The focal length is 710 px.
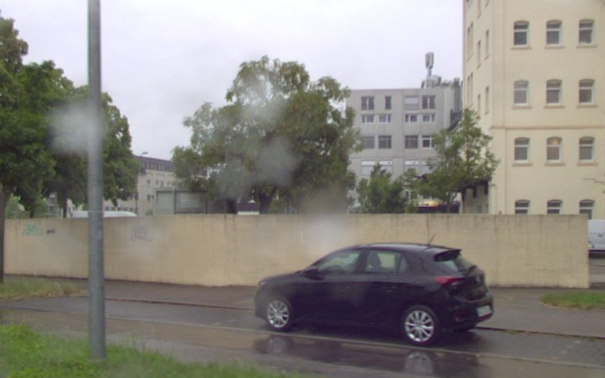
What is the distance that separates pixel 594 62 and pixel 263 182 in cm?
3384

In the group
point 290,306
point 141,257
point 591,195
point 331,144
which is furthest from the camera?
point 591,195

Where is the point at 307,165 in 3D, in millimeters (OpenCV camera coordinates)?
(130, -647, 20596)

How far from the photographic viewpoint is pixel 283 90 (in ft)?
69.4

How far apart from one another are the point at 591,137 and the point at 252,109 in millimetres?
32554

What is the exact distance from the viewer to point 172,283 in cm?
1937

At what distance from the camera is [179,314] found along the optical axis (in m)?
13.7

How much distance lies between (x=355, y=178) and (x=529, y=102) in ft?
94.9

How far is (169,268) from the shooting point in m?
19.4

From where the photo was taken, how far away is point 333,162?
1939 centimetres

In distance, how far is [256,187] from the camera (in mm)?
20619

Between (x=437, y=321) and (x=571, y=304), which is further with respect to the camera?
(x=571, y=304)

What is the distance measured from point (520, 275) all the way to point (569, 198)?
3005cm

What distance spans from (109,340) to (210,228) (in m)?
5.09

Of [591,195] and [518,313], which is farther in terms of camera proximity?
[591,195]

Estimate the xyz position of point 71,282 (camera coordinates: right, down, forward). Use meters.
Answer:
(-7.11, 2.80, 21.26)

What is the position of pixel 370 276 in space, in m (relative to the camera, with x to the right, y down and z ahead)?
(1.02, 1.28, 10.63)

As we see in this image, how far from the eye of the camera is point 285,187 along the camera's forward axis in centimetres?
2213

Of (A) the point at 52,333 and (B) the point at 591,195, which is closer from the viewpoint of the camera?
(A) the point at 52,333

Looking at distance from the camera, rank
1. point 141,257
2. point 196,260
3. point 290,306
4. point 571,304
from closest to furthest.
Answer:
point 290,306, point 571,304, point 196,260, point 141,257

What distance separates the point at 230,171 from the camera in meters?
21.3

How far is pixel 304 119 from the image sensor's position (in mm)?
19695

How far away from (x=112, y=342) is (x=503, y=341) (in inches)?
521
